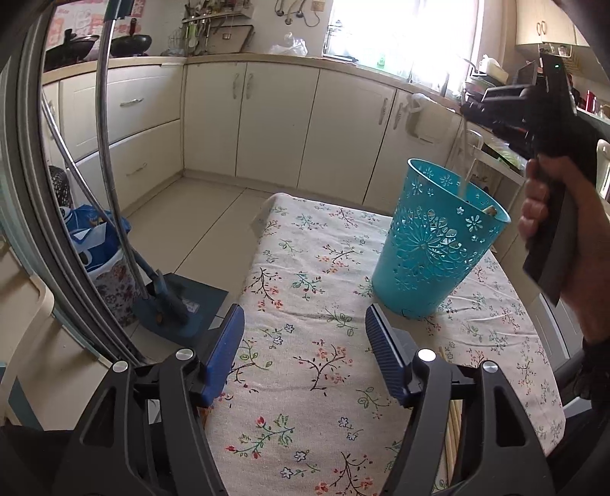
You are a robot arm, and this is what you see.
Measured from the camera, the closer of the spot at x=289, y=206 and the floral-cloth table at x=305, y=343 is the floral-cloth table at x=305, y=343.
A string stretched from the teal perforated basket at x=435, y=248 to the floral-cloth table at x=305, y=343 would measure fifteen centimetres.
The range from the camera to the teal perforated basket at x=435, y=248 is twenty centimetres.
